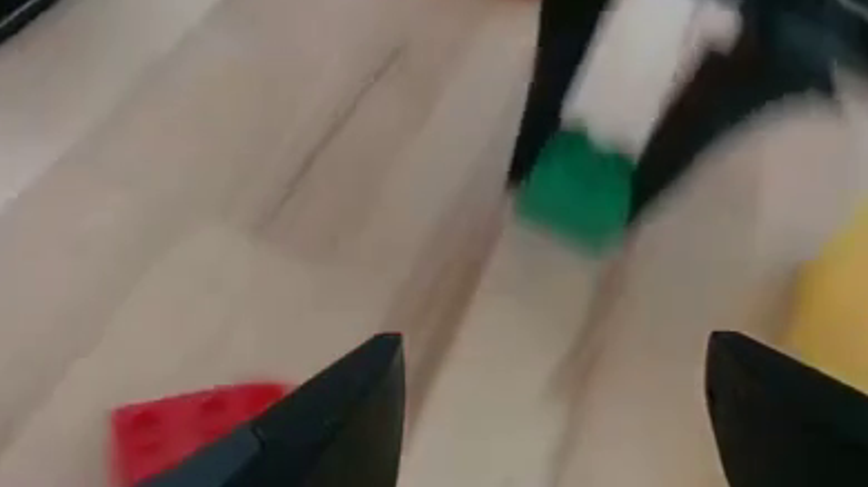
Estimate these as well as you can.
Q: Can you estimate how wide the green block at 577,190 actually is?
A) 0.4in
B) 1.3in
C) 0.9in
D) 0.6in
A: B
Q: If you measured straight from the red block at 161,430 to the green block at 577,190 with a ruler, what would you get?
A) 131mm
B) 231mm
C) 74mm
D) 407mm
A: A
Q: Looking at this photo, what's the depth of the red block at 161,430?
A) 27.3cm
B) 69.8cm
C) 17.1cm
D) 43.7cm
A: C
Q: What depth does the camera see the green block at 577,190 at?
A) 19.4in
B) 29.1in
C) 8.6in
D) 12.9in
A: C
